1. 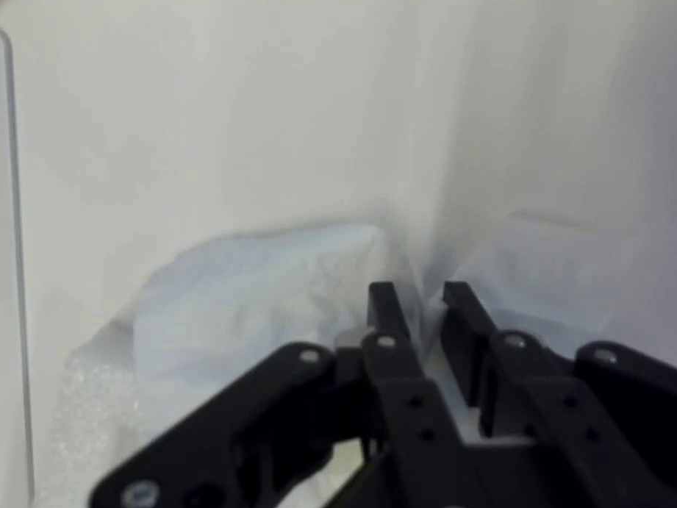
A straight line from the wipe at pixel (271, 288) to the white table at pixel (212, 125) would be 0.059 m long.
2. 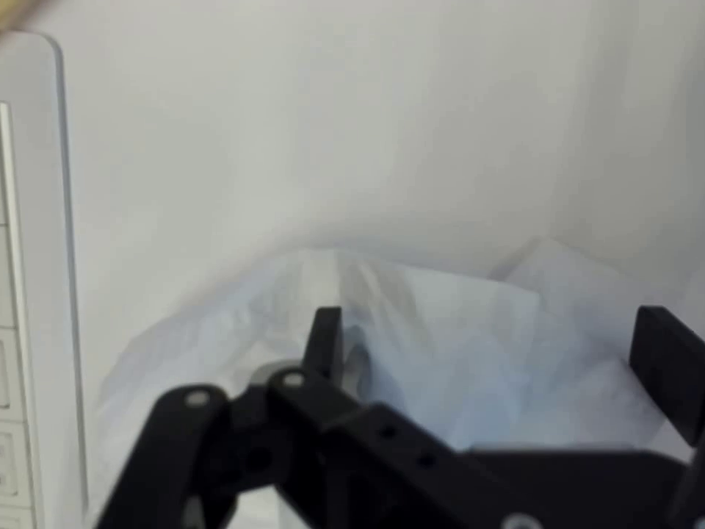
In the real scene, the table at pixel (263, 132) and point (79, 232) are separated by 0.076 m, point to point.
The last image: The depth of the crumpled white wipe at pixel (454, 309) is 0.174 m.
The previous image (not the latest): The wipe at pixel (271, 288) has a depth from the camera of 0.181 m.
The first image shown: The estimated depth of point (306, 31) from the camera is 0.175 m.
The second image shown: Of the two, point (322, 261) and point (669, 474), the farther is point (322, 261).
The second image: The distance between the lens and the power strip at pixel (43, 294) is 0.203 m.
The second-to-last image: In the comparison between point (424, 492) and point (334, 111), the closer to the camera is point (424, 492).
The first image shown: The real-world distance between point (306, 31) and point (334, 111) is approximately 0.026 m.
